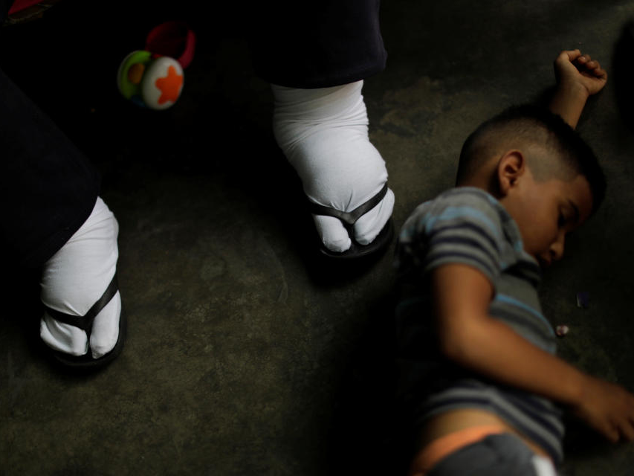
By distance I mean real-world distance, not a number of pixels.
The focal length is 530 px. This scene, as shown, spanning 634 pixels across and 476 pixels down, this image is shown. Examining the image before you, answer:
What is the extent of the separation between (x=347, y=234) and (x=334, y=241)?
0.03m

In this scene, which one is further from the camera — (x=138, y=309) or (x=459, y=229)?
(x=138, y=309)

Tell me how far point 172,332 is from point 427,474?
0.55 metres

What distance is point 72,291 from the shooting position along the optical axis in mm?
926

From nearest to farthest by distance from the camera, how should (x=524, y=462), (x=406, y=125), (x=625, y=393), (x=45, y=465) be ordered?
(x=524, y=462)
(x=625, y=393)
(x=45, y=465)
(x=406, y=125)

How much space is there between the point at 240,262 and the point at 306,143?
27 cm

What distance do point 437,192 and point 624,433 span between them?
0.52 m

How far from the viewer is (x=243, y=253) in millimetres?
1062

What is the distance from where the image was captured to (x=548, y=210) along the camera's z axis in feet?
2.52

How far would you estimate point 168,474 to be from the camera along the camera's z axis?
2.97ft

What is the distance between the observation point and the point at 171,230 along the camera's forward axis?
109 centimetres

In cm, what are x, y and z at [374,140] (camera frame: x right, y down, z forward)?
(12, -21, 113)

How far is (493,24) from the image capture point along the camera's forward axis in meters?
1.20

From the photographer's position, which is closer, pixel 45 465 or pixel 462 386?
pixel 462 386

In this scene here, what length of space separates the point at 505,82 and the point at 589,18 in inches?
9.7

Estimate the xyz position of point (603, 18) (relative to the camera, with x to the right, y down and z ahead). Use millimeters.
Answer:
(622, -476, 1173)

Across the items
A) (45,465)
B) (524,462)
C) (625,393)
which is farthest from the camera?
(45,465)

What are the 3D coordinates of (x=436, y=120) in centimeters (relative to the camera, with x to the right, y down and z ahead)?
(25, -25, 113)

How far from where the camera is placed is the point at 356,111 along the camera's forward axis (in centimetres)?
101

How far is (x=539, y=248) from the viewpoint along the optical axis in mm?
787

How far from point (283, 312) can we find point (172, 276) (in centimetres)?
24

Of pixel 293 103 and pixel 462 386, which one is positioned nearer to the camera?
pixel 462 386

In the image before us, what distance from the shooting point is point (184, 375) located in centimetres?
97
